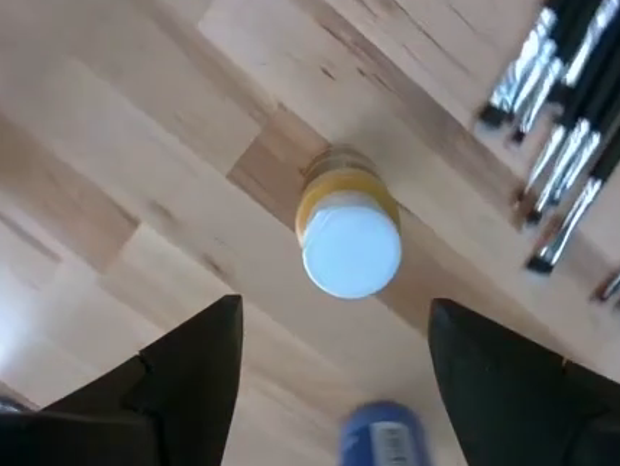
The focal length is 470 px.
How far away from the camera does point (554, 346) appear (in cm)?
24.3

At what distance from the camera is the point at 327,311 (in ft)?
0.794

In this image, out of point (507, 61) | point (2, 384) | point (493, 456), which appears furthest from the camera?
point (2, 384)

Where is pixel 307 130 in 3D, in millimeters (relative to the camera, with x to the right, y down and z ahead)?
(-1, -47, 217)

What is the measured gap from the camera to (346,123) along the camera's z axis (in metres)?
0.216

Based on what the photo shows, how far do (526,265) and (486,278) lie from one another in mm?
20

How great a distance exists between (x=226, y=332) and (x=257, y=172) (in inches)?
5.72

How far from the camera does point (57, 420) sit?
0.037m

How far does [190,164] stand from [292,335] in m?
0.102

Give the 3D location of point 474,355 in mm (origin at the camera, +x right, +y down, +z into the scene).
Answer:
(30, 22, 84)

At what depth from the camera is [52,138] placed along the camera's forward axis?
8.72 inches

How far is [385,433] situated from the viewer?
23.3 cm

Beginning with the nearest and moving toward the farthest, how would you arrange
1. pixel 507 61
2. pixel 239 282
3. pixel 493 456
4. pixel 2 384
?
pixel 493 456, pixel 507 61, pixel 239 282, pixel 2 384

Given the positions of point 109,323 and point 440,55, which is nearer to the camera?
point 440,55

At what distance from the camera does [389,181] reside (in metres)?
0.222

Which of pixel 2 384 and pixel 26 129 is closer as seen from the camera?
pixel 26 129

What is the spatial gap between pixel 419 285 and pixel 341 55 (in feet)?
0.380

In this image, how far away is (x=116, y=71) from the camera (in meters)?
0.212

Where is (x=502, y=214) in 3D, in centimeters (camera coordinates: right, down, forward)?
(9.1, -0.9, 22.5)

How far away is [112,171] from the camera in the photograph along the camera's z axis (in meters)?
0.225

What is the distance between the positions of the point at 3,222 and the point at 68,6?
11.1 centimetres

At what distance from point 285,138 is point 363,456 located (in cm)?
15.7

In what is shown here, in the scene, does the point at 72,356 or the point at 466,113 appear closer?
the point at 466,113
